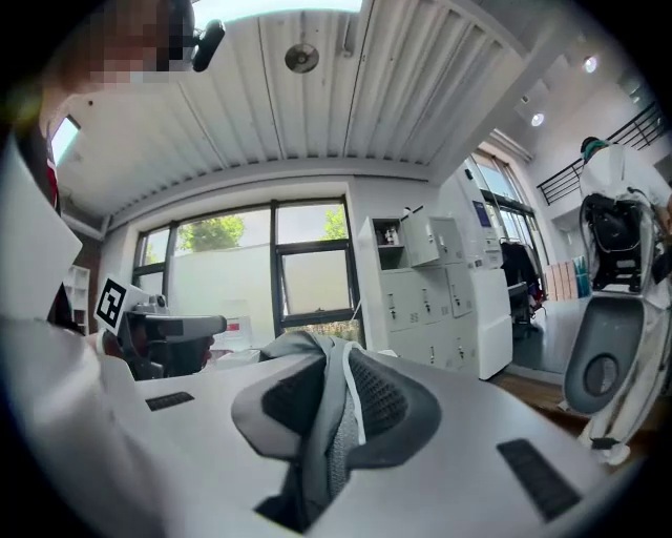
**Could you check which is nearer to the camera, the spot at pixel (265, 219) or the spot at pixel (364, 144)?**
the spot at pixel (364, 144)

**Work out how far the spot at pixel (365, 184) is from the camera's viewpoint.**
1.99 meters

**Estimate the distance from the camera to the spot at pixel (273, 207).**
2.06 meters

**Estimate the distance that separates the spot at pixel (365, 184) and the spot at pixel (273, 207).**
1.31 meters

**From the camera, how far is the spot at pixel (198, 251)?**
1.88 meters

